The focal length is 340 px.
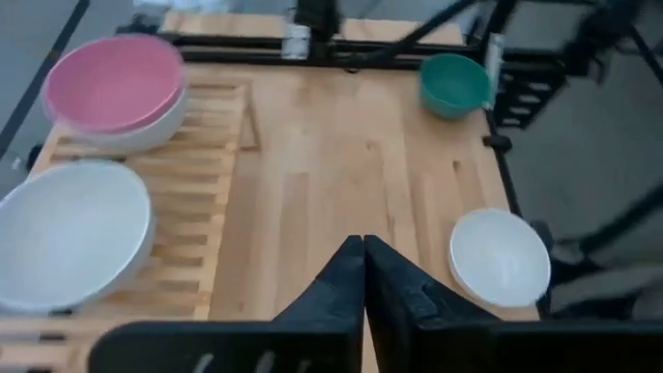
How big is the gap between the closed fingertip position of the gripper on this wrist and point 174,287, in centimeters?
32.6

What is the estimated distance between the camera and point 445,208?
0.617m

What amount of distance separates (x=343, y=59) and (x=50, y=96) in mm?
552

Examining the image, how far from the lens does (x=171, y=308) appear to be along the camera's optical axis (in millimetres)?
353

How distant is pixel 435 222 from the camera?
0.603 m

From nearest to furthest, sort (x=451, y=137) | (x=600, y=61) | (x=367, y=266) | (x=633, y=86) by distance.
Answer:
(x=367, y=266) → (x=451, y=137) → (x=600, y=61) → (x=633, y=86)

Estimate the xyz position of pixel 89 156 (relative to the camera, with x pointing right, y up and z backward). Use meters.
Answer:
(-0.318, 0.043, -0.432)

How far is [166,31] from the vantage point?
77.6cm

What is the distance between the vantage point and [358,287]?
6.8 centimetres

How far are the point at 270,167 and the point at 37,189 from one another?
0.354 meters

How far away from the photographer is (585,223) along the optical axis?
1572 millimetres

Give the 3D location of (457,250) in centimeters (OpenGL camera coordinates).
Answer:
(19.6, -9.6, -53.4)

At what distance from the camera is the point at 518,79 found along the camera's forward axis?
812mm

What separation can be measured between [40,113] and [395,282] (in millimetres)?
2254

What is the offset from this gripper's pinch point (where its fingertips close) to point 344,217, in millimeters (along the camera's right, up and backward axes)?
(8, -29, -488)

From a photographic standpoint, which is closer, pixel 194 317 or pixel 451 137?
pixel 194 317

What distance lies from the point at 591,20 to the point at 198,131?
34.33 inches

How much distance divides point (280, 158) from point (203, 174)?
230mm

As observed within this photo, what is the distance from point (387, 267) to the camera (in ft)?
0.257

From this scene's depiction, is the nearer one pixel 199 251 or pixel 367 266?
pixel 367 266

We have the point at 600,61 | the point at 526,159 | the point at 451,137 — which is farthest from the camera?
the point at 526,159

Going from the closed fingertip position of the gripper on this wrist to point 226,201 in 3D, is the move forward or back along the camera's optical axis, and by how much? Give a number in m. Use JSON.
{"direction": "forward", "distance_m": 0.307}

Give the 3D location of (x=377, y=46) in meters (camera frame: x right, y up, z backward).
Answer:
(0.103, 0.342, -0.795)

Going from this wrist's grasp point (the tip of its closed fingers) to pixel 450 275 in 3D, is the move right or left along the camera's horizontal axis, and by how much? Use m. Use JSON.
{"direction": "right", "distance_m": 0.183}

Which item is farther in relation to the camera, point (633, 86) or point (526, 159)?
point (633, 86)

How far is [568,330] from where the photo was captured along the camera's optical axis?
0.034 m

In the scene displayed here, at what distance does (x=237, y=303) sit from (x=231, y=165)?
0.727 feet
